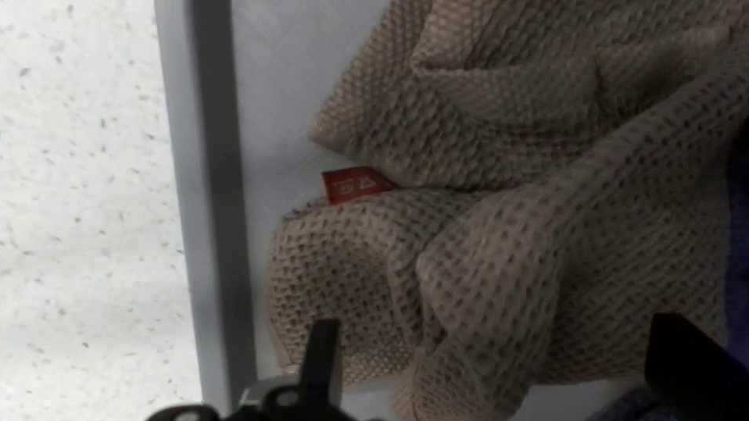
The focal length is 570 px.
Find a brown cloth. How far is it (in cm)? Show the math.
Position in the image: (547, 114)
Endpoints: (293, 213), (728, 213)
Size in the image = 728 - 293 = 435 px
Actual size ≈ 14.3 cm
Distance from the camera = focal length × actual size / size in the image = 570 × 14.3 / 435 = 18.7 cm
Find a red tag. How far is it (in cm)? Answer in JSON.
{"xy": [352, 182], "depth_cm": 19.9}
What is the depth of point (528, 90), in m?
0.18
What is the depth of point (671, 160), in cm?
15.6
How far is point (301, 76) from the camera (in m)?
0.20
